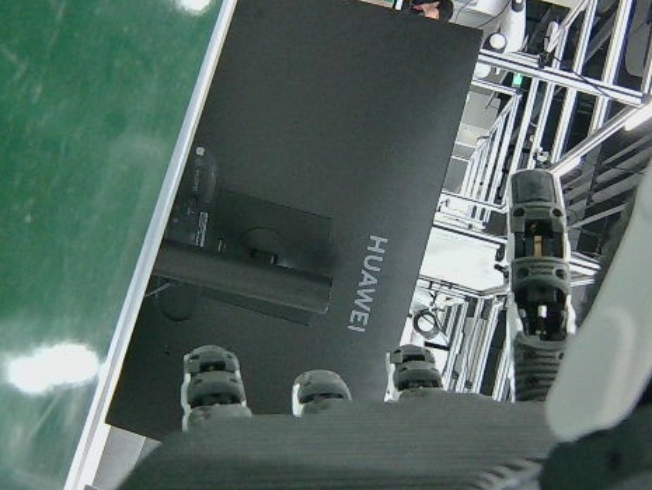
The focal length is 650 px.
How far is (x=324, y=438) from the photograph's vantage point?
0.305 feet

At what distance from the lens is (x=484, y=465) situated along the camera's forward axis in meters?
0.083

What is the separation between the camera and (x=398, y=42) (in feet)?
1.982

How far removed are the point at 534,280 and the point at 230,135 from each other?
0.516 m

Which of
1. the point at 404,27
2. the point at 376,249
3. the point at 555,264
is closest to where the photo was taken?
the point at 555,264

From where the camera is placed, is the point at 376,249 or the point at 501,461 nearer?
the point at 501,461

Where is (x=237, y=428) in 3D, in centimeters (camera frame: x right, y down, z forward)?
(-1.3, 2.7, 9.8)

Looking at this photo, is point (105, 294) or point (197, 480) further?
point (105, 294)

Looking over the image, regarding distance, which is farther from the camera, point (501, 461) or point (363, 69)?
point (363, 69)

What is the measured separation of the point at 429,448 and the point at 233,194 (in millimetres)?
600

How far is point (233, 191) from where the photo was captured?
0.672 meters

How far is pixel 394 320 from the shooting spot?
26.36 inches

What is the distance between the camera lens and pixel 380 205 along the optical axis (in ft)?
2.105

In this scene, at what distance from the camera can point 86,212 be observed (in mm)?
197

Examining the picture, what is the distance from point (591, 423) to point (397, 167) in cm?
56.7

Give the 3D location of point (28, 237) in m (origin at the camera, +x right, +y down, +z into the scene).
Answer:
(-0.073, -0.002, 0.165)

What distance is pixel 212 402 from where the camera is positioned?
184 millimetres

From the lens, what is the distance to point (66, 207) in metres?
0.181

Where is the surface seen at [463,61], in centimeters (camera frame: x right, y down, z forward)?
(12.8, -17.1, 59.5)

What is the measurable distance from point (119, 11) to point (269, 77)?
473 millimetres

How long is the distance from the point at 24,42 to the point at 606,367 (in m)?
0.126

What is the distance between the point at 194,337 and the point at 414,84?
0.355 m

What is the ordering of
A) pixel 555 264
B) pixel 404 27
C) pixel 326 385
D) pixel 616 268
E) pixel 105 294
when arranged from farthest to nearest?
pixel 404 27
pixel 105 294
pixel 326 385
pixel 555 264
pixel 616 268
